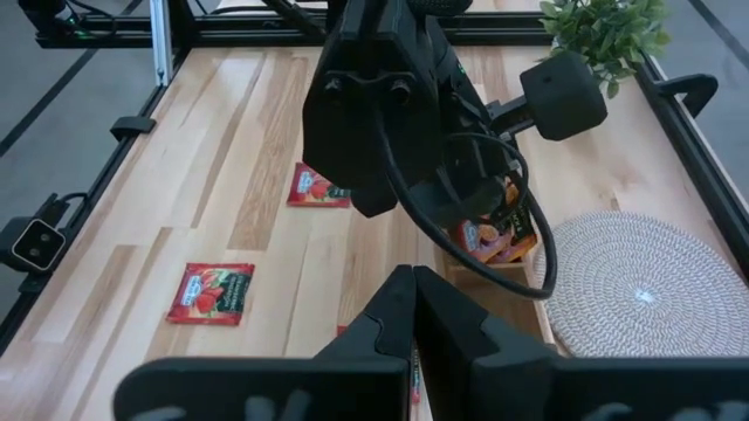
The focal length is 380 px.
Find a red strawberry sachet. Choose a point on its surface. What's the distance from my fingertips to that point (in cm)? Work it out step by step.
Where the fingertips would meet: pixel (411, 278), depth ≈ 10.9 cm
Red strawberry sachet: pixel (208, 299), depth ≈ 38.0 cm
Ahead = object depth − fingertip depth = 38.0 − 10.9 = 27.1 cm
Right of the fingertips ≈ -17.7 cm
Down from the fingertips ≈ 6.8 cm
Straight-line distance = √(ahead² + right² + down²) = √(27.1² + (-17.7)² + 6.8²) = 33.1 cm
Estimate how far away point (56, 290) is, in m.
0.396
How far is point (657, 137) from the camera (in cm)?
48.9
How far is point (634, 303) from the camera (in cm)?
35.4
